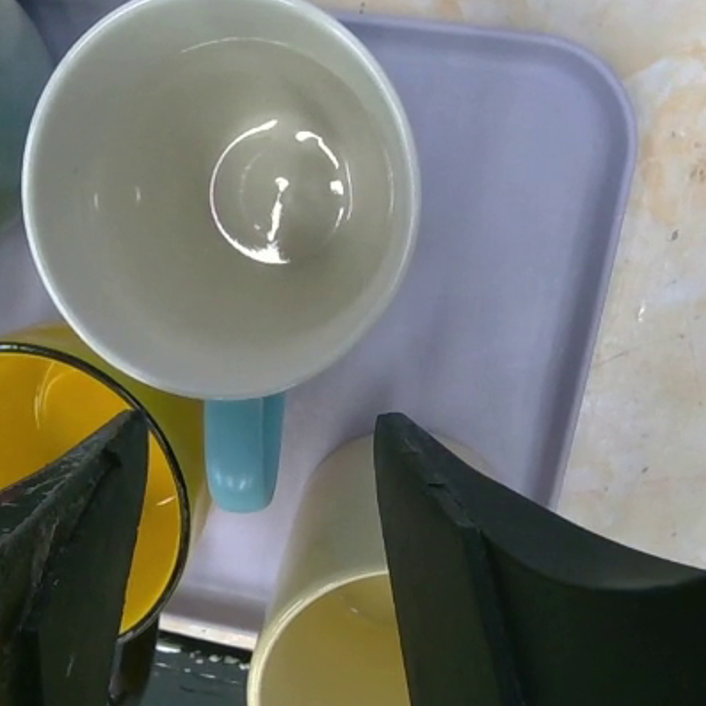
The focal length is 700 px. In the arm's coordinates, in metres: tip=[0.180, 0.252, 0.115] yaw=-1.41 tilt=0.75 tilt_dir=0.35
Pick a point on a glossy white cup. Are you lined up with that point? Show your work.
Glossy white cup: at (328, 692)
Where the gripper would land if lowered vertically: (270, 414)
Error right in the picture: about 0.013 m
Error up in the picture: about -0.089 m
Picture right, in the arm's axes = (cos(yaw), sin(yaw)) = (cos(-1.41), sin(-1.41)) = (0.160, -0.987)
Picture up, in the arm's axes = (-sin(yaw), cos(yaw)) = (0.987, 0.160)
Move = error right * picture right + error up * picture up = 0.013 * (0.160, -0.987) + (-0.089) * (0.987, 0.160) = (-0.086, -0.027) m
Target = tip + move = (0.180, 0.252) + (-0.086, -0.027) = (0.094, 0.225) m
Length of the move = sqrt((-0.086)^2 + (-0.027)^2) = 0.090 m
Lined up (within 0.02 m)? 0.090 >= 0.02, so no
